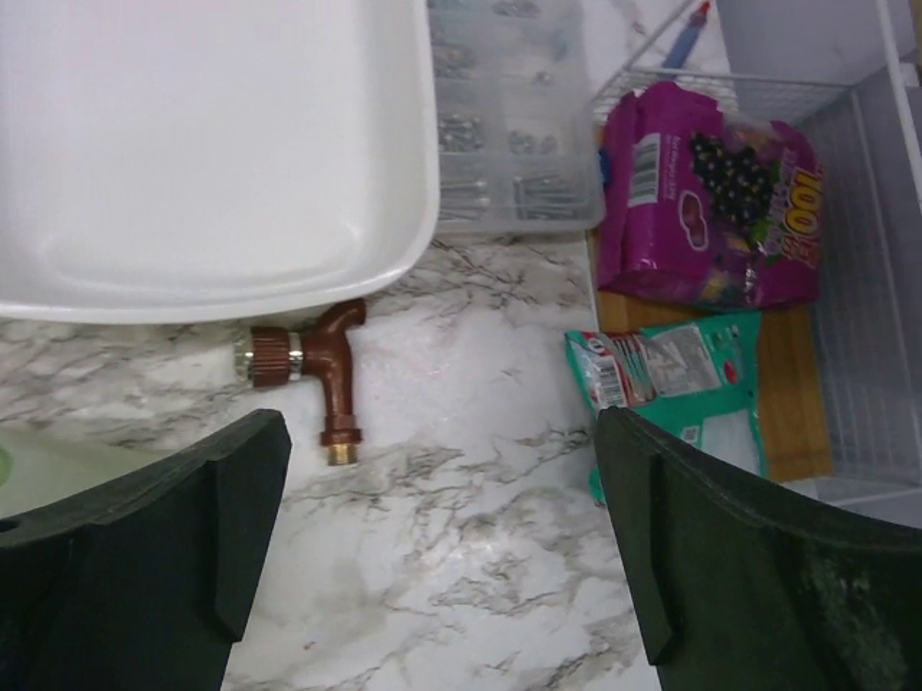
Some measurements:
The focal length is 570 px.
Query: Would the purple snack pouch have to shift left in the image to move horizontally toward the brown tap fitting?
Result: Yes.
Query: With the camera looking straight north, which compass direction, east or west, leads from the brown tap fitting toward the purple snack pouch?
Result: East.
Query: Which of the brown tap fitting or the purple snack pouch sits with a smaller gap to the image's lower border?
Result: The brown tap fitting.
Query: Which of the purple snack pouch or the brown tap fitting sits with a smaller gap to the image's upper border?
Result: The purple snack pouch.
